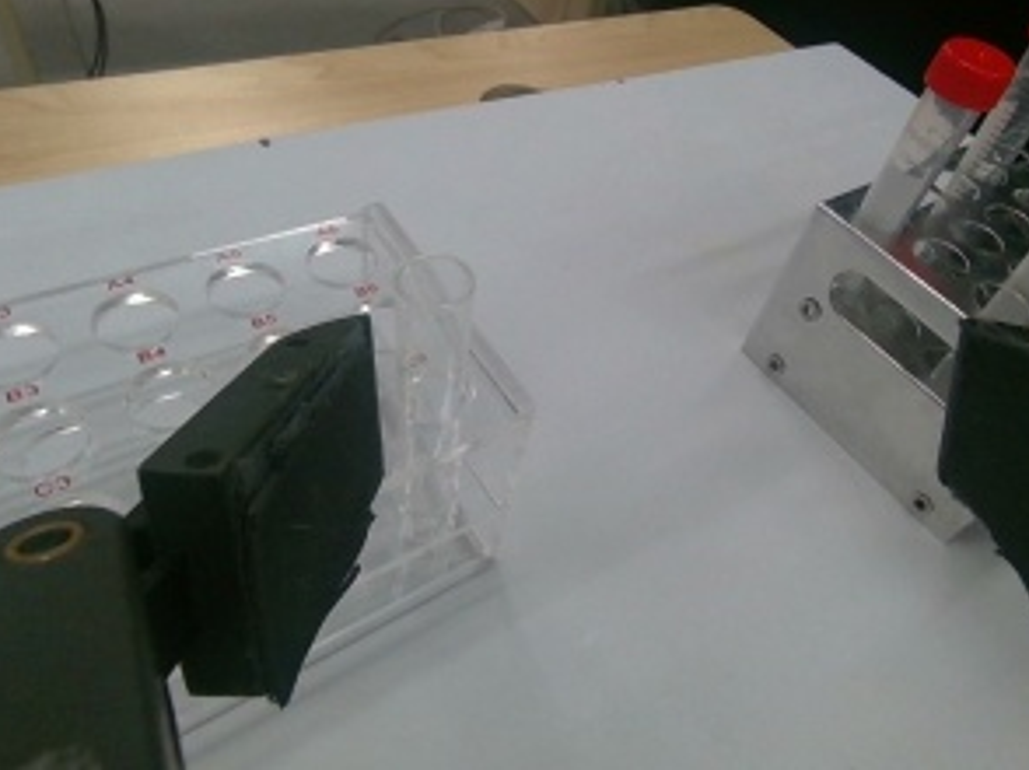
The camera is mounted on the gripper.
Prompt: What's the red cap @ <967, 75>'s width in cm?
Response: 2.0 cm

